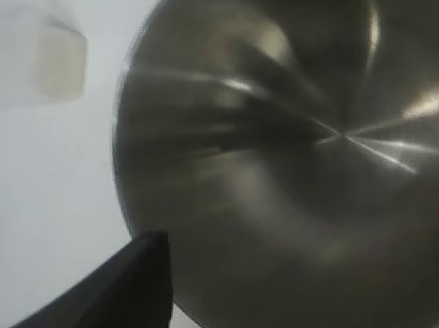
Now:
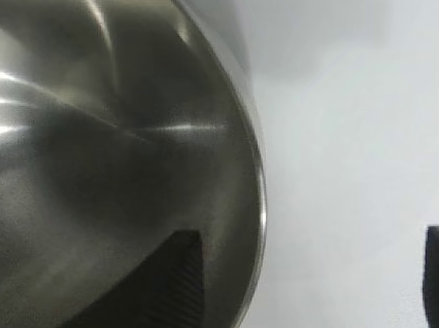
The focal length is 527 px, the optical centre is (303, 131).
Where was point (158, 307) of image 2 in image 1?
on the gripper
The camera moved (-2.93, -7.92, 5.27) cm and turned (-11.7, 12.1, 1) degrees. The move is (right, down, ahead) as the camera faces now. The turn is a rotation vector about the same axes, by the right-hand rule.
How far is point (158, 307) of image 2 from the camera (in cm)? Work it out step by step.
Match in image 1: it moves with the camera, so can't triangulate
Estimated depth: about 9.0 cm
